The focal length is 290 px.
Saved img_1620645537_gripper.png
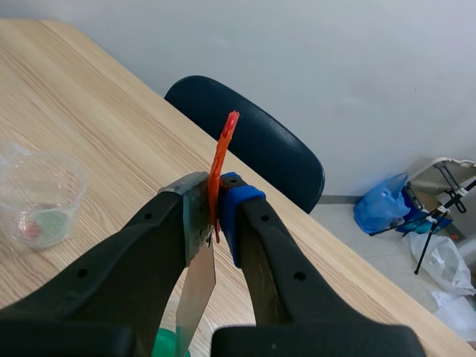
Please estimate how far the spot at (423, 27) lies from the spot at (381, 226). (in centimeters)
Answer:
120 centimetres.
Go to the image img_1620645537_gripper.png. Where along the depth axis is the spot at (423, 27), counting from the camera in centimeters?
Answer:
108 centimetres.
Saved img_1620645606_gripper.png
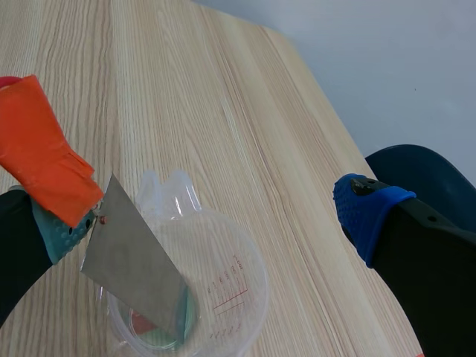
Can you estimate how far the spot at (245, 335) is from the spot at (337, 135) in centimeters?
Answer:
38 centimetres.
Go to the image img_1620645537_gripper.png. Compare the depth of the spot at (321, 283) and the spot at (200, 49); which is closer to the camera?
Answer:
The spot at (321, 283).
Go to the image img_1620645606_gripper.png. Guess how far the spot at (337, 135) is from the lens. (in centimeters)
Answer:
51 centimetres.
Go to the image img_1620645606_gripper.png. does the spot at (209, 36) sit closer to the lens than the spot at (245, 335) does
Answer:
No.
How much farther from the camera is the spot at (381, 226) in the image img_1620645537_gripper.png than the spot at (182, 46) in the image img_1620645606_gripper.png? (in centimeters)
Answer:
140 centimetres.
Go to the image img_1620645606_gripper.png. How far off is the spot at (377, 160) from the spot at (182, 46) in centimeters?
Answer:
38 centimetres.
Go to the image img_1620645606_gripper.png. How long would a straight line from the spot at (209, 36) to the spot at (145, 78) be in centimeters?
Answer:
21 centimetres.
